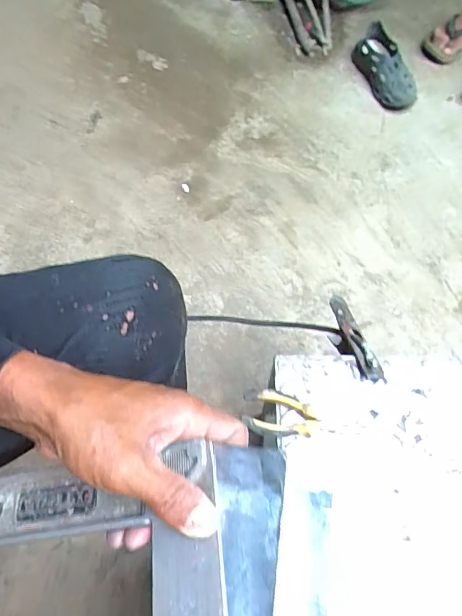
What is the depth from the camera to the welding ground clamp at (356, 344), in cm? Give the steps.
Edges: (330, 298), (376, 381)
True span parallel to the image plane ≈ 13.2 cm
Apparent span = √((376 - 330)² + (381 - 298)²) = 95 px
Focal length ≈ 440 px
Distance from the camera = focal length × true span / apparent span = 440 × 13.2 / 95 = 61.1 cm
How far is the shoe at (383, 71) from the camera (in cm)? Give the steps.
Edges: (365, 33), (411, 107)
True span parallel to the image plane ≈ 24.7 cm
Apparent span = √((411 - 365)² + (107 - 33)²) = 87 px
Distance from the camera = focal length × true span / apparent span = 440 × 24.7 / 87 = 124.9 cm
